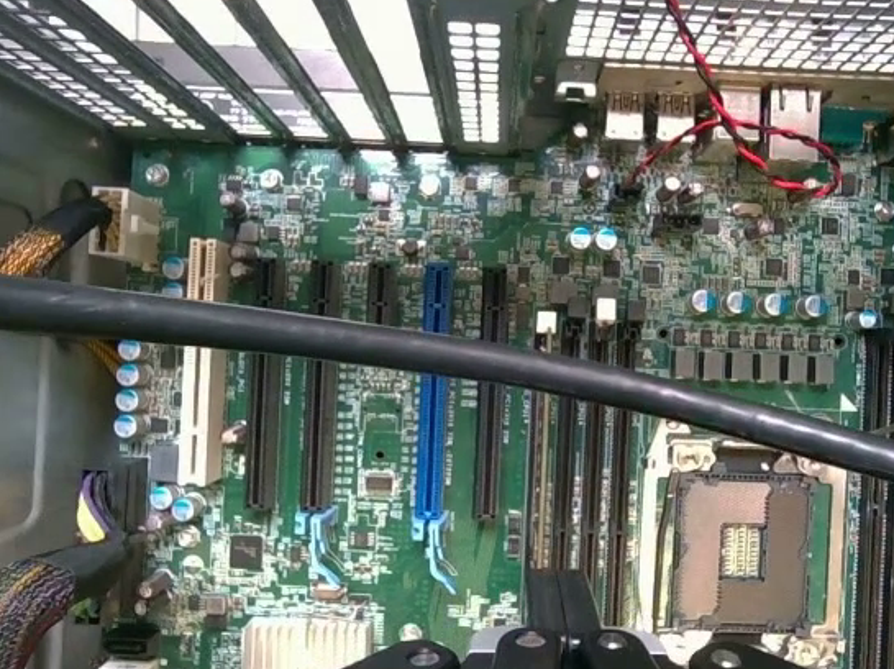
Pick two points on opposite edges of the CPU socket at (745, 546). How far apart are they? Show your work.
True span ≈ 7.9 cm
Opposite edges: (639, 540), (847, 553)
Apparent span = sqrt((847 - 639)^2 + (553 - 540)^2) = 208 px
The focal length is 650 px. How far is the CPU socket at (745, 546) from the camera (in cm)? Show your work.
Distance from the camera = focal length * true span / apparent span = 650 * 7.9 / 208 = 24.7 cm
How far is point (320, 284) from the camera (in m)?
0.229
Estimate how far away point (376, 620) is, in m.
0.237
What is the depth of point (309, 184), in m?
0.239
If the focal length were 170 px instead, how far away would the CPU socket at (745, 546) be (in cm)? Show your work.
Distance from the camera = focal length * true span / apparent span = 170 * 7.9 / 208 = 6.5 cm
